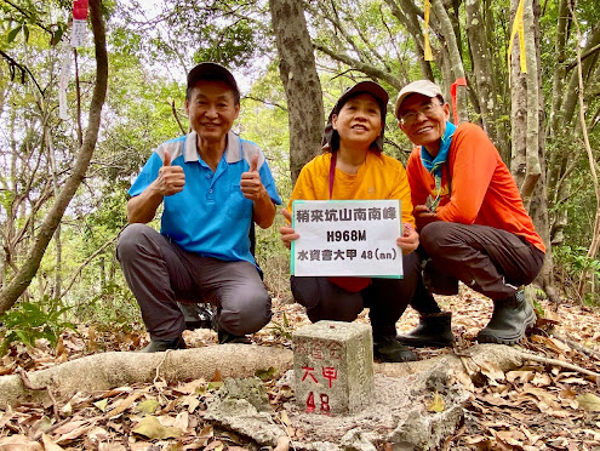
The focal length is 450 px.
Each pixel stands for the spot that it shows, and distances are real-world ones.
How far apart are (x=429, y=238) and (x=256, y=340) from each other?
4.86ft

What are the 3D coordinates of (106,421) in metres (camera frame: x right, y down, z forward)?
(-0.84, 0.84, 1.95)

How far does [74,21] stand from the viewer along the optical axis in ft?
10.3

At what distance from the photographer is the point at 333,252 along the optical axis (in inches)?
101

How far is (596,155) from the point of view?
816cm

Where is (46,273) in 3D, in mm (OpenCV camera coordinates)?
(-5543, 1039, 9732)

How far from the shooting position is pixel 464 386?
2392mm

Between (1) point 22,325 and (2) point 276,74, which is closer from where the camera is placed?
(1) point 22,325

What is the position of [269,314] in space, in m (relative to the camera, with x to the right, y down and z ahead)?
(-0.19, 0.56, 2.83)

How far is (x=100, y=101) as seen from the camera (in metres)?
4.05

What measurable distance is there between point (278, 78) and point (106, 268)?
649cm

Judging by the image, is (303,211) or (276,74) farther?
(276,74)

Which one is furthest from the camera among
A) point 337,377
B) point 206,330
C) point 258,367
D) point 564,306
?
point 564,306

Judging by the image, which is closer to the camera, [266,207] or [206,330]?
[266,207]

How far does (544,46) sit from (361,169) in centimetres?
854

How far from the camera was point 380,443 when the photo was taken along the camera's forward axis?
1807mm

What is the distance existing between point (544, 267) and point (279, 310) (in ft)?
10.2

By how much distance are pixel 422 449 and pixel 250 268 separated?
4.86ft

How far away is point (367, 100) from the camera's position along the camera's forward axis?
2568mm

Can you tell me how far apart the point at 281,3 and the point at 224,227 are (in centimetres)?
249

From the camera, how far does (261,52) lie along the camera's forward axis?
8.02 metres

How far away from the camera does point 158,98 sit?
978cm

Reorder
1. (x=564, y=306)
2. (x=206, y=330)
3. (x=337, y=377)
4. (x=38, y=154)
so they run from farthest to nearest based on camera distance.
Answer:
(x=38, y=154) > (x=564, y=306) > (x=206, y=330) > (x=337, y=377)
